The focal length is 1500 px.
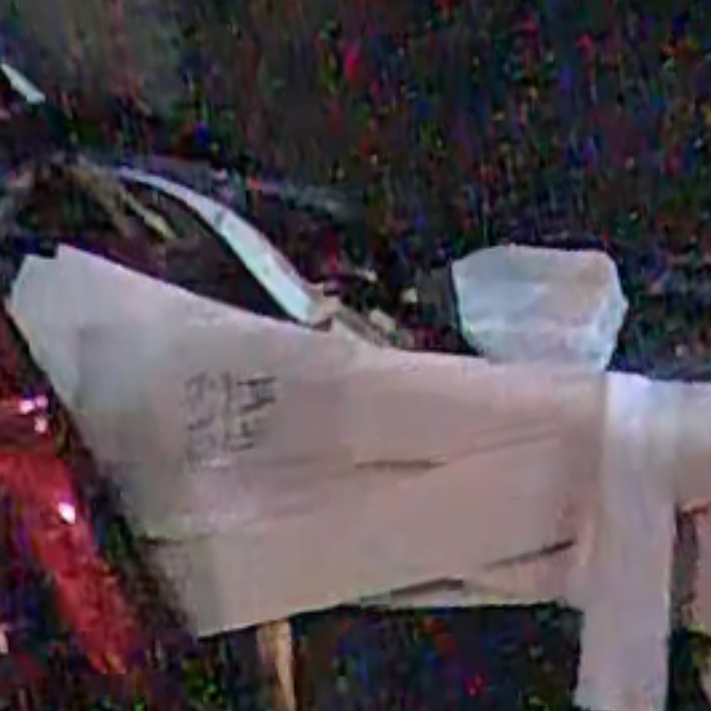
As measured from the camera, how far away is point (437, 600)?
0.663 metres

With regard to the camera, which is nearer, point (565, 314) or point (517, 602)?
point (517, 602)

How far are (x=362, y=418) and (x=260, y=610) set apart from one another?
0.107 m

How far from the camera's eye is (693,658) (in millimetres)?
644

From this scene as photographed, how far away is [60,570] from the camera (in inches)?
26.33

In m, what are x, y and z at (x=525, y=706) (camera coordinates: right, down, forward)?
(0.074, 0.155, 0.647)

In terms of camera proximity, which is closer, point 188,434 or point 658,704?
point 658,704

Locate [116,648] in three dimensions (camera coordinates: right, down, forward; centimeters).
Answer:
(-10.5, 12.9, 66.9)

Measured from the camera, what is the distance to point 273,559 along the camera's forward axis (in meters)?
0.674

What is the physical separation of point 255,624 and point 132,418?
0.121 metres

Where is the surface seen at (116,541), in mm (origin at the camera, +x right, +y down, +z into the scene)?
(-105, 82, 673)

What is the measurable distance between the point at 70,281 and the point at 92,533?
5.93 inches

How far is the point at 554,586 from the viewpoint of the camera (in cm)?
66.1

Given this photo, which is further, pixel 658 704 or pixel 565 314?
pixel 565 314

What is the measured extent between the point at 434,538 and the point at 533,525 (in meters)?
0.046

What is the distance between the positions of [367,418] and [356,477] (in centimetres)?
3.1

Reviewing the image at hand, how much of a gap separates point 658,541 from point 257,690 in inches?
7.53

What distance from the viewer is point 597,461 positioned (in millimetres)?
691

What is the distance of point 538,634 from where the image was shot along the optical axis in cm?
65.3

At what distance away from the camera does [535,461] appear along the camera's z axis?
0.692 metres

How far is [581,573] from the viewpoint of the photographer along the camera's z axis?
2.181 feet
